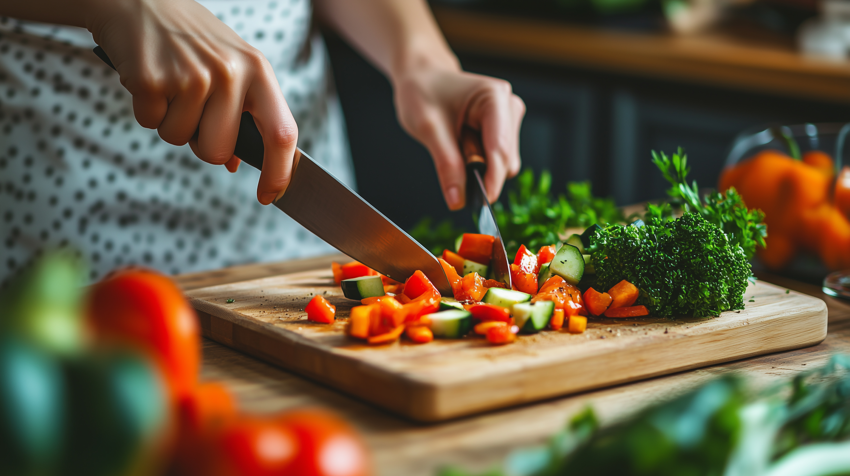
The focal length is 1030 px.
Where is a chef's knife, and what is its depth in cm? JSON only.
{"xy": [339, 212], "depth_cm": 75.7}
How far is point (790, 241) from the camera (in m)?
0.877
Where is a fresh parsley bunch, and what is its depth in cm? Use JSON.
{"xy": [673, 264], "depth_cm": 71.9}
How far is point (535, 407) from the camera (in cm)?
62.8
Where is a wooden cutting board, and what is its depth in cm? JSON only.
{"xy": [479, 360], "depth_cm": 63.3}
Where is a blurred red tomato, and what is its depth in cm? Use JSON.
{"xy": [149, 324], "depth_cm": 50.1}
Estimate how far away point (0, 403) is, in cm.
43.5
